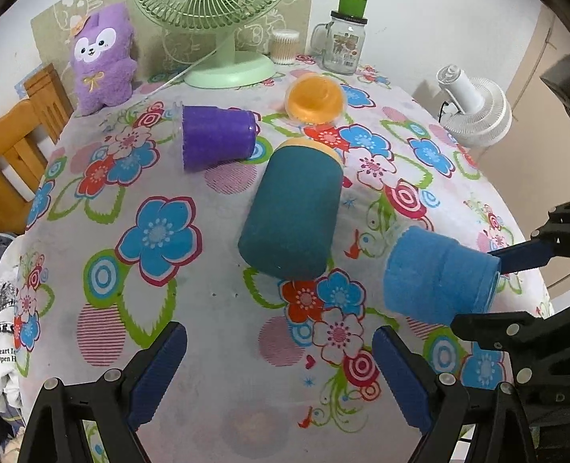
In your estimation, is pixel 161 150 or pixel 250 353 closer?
pixel 250 353

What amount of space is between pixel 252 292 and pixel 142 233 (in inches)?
4.79

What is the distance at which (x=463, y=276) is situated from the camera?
0.114 metres

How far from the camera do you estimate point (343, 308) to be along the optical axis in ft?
0.611

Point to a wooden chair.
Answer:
(8, 157)

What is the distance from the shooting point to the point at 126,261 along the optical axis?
7.44 inches

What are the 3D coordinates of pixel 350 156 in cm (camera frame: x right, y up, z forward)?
(7.9, 9.1, 27.9)

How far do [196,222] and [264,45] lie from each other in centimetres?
47.2

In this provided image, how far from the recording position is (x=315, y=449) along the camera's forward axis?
12.5cm

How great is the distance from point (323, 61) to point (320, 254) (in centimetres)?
46.0

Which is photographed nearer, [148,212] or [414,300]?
[414,300]

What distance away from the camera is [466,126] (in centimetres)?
56.7

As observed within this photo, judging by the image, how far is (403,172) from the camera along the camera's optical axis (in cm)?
28.1

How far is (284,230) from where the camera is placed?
159 mm

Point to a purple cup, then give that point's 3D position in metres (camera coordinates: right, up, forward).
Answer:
(218,137), at (-0.062, 0.089, 0.214)

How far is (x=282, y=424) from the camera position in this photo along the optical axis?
0.444 feet

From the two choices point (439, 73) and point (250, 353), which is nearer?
point (250, 353)

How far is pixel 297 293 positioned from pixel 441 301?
10.9 centimetres

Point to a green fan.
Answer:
(220, 33)

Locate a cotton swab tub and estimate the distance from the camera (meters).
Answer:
(285,46), 0.407 meters

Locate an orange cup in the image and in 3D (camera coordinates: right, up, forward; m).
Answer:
(315,99), at (0.040, 0.170, 0.282)

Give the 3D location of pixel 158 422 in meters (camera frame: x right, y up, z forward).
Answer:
(-0.095, -0.140, 0.123)

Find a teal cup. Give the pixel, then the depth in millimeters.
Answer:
(293, 213), 165 millimeters
